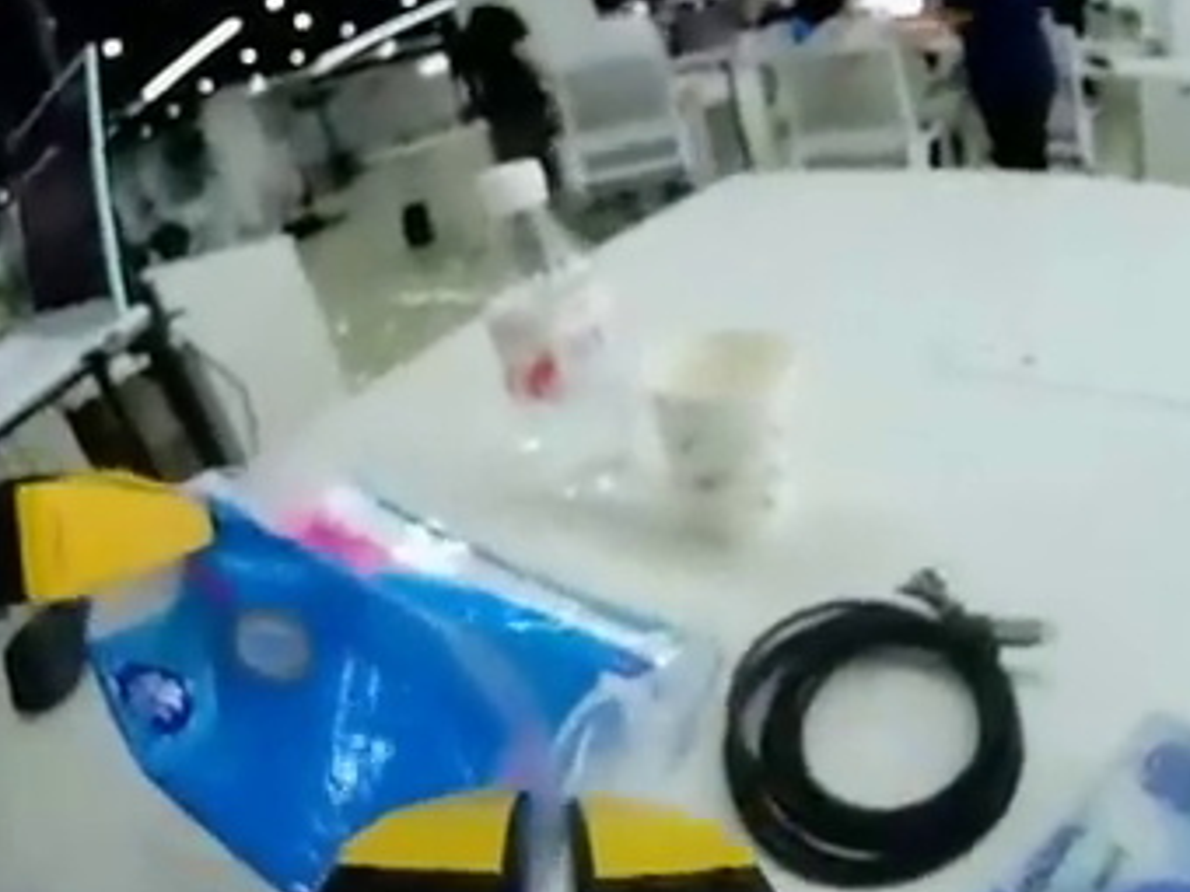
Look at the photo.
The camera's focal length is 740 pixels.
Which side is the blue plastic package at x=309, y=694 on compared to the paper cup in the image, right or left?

left

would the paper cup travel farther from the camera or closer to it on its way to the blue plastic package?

closer

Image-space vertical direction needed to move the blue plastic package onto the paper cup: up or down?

up

